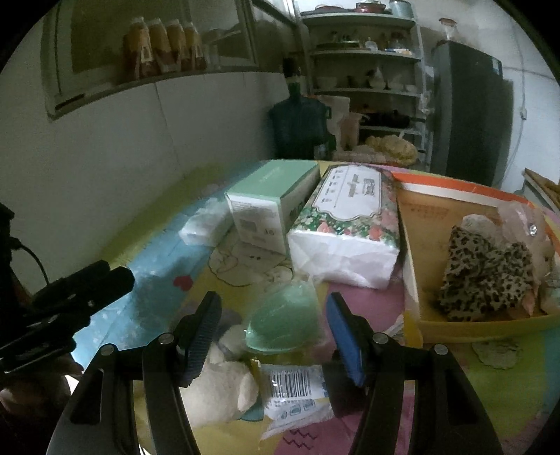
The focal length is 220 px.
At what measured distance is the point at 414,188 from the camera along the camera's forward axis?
254mm

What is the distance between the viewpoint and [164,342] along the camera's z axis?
70 millimetres

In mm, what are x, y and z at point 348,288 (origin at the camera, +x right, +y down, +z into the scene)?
(61, 41, 170)

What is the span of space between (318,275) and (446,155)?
1.89m

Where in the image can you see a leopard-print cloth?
[483, 273]

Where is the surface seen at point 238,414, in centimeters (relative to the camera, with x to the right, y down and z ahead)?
(-2.0, 9.3, 8.5)

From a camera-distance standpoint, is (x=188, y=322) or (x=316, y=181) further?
(x=316, y=181)

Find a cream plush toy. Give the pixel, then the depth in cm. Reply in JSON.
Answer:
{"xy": [224, 389], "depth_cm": 9.2}

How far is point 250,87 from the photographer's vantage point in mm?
707

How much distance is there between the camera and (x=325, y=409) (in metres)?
0.08

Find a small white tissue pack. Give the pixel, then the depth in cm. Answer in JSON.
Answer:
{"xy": [203, 228], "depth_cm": 23.2}

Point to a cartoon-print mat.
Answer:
[508,378]

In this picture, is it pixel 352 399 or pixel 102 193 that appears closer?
pixel 352 399

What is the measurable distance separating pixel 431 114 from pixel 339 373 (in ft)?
7.19

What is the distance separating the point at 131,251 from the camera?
27.6cm

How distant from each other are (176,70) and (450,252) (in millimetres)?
628

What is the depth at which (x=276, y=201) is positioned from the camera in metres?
0.18

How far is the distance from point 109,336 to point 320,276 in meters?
0.23

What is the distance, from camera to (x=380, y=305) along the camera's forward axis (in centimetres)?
15.1

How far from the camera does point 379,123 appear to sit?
1516 mm

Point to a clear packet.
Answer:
(294, 389)

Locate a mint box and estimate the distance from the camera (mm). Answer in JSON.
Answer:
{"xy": [270, 207], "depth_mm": 183}
